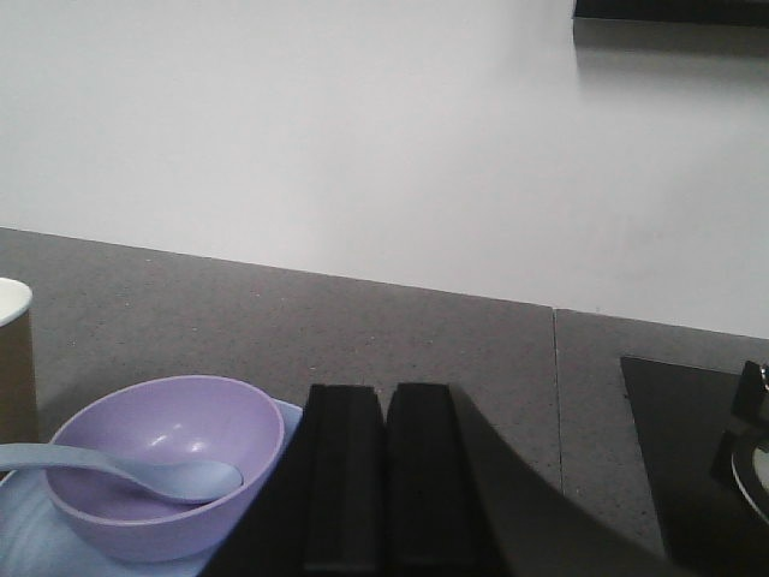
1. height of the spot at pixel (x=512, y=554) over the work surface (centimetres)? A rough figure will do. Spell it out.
twenty-four centimetres
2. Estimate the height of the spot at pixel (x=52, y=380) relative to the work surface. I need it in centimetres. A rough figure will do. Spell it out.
zero centimetres
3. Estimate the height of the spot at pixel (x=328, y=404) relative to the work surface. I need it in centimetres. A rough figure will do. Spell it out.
twenty-four centimetres
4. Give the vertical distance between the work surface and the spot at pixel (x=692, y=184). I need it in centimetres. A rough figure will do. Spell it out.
sixteen centimetres
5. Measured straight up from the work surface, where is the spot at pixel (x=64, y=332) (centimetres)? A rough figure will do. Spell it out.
zero centimetres
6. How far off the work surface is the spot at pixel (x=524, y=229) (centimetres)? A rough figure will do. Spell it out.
nine centimetres
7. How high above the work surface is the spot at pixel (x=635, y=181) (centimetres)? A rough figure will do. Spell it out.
fifteen centimetres
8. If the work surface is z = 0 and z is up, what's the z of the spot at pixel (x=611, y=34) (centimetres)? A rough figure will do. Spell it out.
twenty-nine centimetres
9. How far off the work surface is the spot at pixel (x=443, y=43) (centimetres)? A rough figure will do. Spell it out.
twenty-eight centimetres
